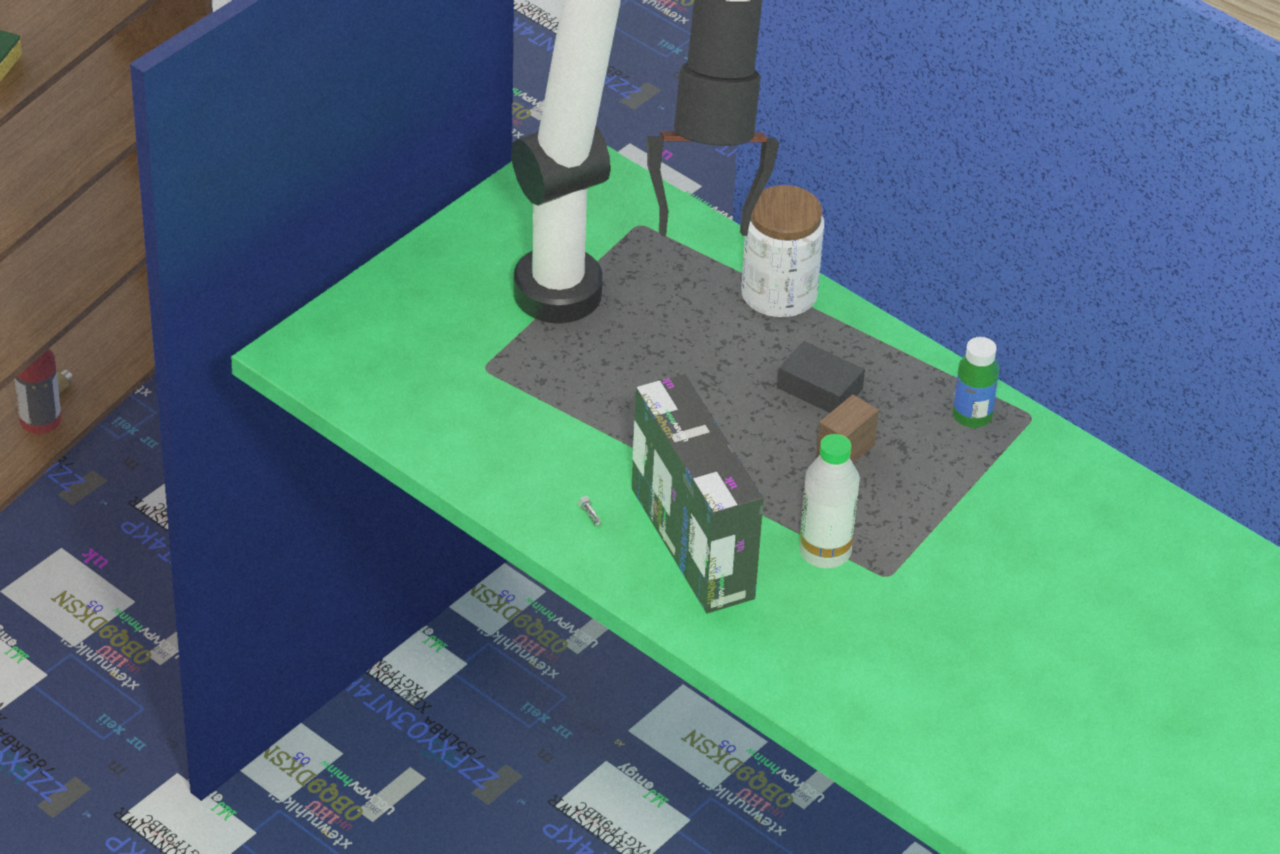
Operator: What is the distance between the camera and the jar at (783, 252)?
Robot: about 388 centimetres
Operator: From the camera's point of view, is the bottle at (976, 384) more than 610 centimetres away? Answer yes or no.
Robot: no
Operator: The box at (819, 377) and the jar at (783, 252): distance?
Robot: about 14 centimetres
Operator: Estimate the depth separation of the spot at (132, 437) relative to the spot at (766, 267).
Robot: about 104 centimetres
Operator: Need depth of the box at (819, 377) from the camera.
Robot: about 384 centimetres
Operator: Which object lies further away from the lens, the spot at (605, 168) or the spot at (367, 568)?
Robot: the spot at (367, 568)
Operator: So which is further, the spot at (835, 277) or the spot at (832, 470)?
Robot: the spot at (835, 277)
